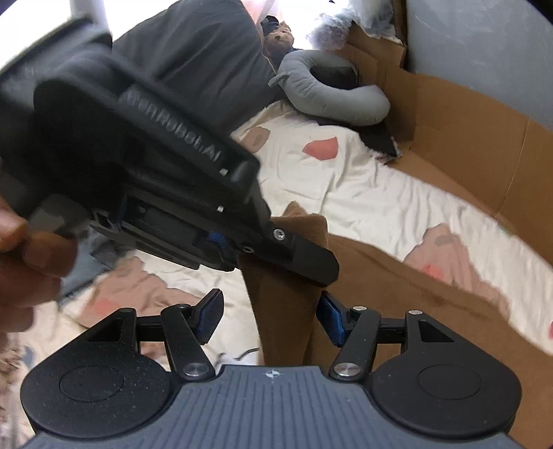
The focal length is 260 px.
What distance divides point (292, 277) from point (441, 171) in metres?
0.591

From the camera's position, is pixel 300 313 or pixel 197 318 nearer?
pixel 197 318

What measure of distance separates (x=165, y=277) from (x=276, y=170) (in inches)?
11.62

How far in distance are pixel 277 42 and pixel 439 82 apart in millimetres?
449

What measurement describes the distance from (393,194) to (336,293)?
24.6 centimetres

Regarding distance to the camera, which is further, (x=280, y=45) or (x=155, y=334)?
(x=280, y=45)

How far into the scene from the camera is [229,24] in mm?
480

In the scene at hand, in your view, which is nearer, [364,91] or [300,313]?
[300,313]

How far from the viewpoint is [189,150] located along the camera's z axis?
0.243 feet

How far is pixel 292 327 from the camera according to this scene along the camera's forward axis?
0.135 meters

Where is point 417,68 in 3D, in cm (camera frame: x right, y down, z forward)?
(35.9, -42.1, 47.9)

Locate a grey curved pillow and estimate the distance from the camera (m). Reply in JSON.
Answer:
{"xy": [332, 97], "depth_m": 0.518}

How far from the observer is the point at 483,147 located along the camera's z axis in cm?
38.7

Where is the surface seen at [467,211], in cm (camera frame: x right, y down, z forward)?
(36.4, -4.4, 39.0)

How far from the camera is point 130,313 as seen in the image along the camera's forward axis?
3.09 inches

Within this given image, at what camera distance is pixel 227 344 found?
0.282 meters

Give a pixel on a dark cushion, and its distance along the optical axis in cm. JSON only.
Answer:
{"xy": [194, 59], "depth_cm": 49.4}

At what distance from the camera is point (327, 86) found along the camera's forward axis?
52.6cm

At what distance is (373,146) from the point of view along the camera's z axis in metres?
0.544
